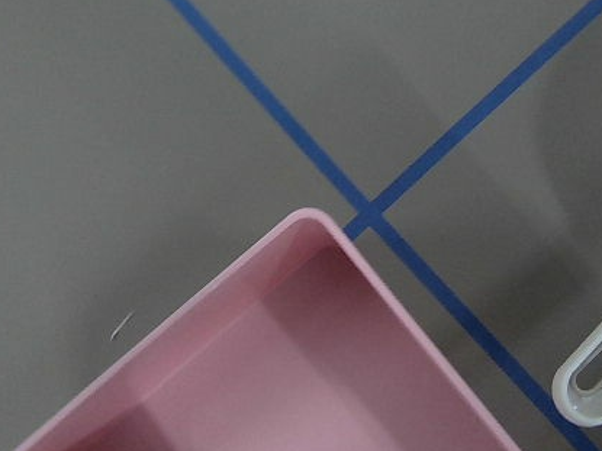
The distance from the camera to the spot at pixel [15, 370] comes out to 18 in.
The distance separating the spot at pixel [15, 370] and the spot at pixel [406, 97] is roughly 12 in.
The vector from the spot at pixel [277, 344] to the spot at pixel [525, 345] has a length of 6 in.
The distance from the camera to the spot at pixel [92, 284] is 17 in.
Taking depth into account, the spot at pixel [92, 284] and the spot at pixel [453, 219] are 9 in apart.
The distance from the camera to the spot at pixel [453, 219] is 16 in.
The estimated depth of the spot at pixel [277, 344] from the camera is 16 in.
